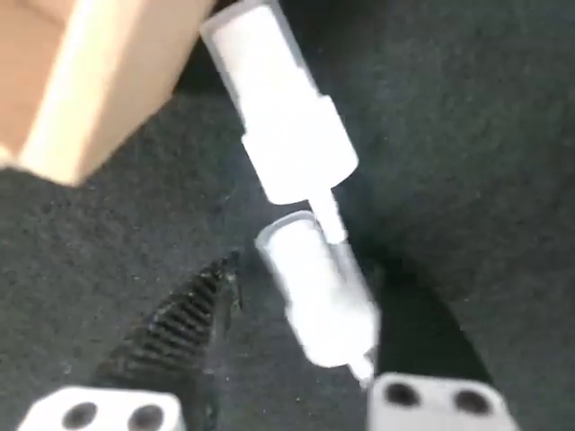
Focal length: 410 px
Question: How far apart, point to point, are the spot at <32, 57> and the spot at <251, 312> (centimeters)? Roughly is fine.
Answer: About 9 centimeters.

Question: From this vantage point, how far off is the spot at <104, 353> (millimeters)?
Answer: That's 149 millimeters.

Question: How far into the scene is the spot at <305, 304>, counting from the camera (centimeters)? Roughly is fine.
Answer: Roughly 11 centimeters from the viewpoint.

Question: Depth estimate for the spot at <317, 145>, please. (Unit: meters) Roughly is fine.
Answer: I'd estimate 0.09 meters.

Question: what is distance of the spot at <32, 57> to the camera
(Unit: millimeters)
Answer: Its depth is about 74 millimeters.

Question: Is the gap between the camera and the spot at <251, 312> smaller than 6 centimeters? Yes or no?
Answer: no

